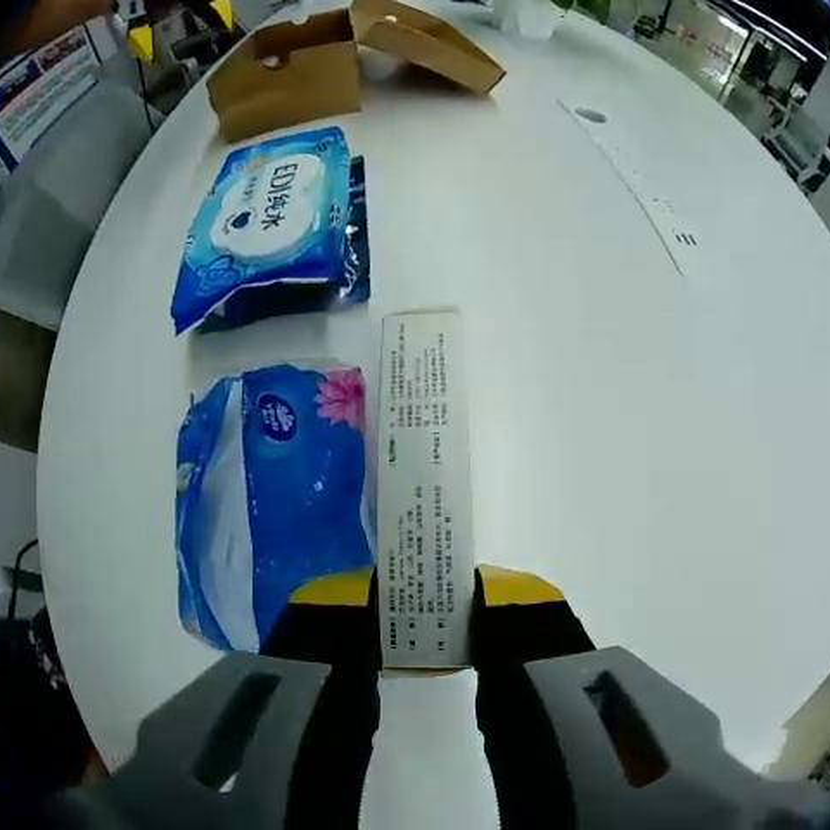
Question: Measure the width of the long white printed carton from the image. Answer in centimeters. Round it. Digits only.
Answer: 3

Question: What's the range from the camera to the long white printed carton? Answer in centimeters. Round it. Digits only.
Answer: 10

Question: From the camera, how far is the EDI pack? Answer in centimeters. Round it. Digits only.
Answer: 19

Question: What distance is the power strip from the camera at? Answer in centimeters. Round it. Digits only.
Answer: 26

